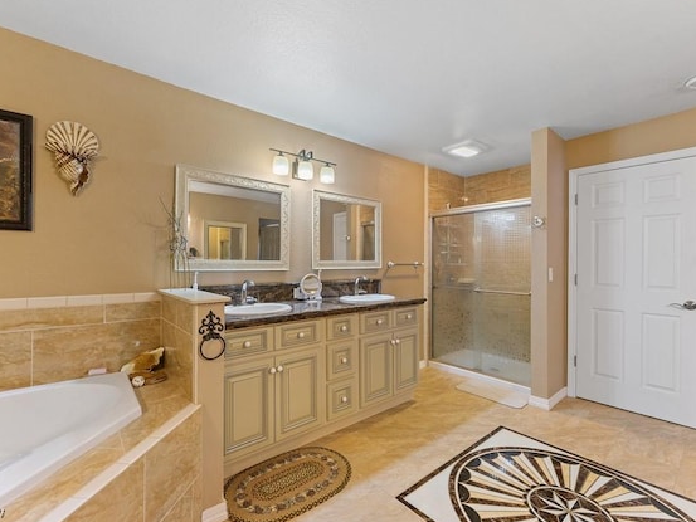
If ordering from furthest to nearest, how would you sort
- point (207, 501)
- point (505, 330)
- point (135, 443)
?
point (505, 330) > point (207, 501) > point (135, 443)

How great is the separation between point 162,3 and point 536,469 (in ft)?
10.0

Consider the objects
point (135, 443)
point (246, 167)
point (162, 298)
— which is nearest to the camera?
point (135, 443)

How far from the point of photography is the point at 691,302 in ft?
8.20

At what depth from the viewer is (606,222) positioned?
2.88 meters

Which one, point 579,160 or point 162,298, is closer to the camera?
point 162,298

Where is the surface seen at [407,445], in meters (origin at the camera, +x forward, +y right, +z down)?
(2.20, 0.38, 1.20)

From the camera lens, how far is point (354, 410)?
7.80 feet

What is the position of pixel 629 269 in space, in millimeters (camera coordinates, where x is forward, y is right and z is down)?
(2774, 2257, 70)

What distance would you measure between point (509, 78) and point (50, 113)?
8.50ft

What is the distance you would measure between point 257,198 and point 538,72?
6.47 feet

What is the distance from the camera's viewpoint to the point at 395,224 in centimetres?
357

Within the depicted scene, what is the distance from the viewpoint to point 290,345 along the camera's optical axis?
2010 mm

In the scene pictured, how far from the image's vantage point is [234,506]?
5.34 ft

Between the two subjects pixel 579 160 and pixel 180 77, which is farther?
pixel 579 160

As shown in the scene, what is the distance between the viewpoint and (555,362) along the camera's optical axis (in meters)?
2.95

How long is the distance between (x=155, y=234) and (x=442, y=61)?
1966 millimetres

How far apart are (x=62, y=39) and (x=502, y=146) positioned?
3.36m

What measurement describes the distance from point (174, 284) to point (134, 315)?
282mm

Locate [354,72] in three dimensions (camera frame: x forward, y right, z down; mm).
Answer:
(1980, 33, -1116)

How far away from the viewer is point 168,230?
2.08 meters

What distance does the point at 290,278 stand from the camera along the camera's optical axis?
2674mm
